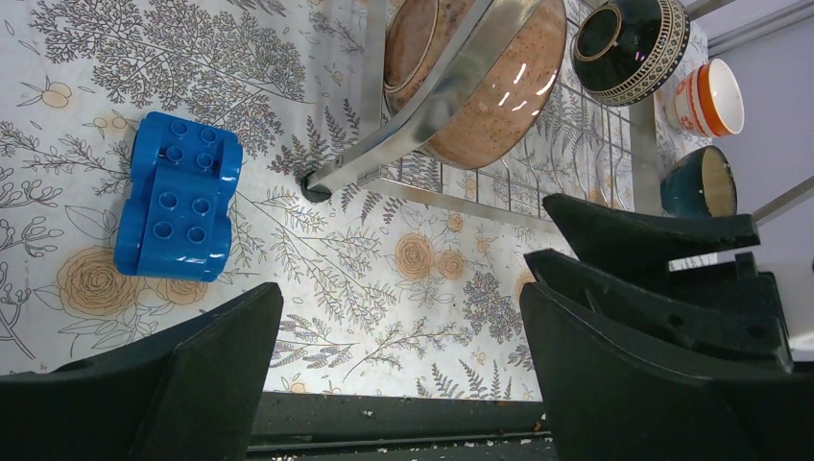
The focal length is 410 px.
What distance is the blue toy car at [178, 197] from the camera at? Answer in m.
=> Around 0.22 meters
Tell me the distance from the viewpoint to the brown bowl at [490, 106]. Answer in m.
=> Around 0.22 meters
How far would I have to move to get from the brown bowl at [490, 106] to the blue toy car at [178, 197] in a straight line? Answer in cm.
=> Around 18 centimeters
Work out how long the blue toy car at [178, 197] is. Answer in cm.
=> Around 9 centimeters
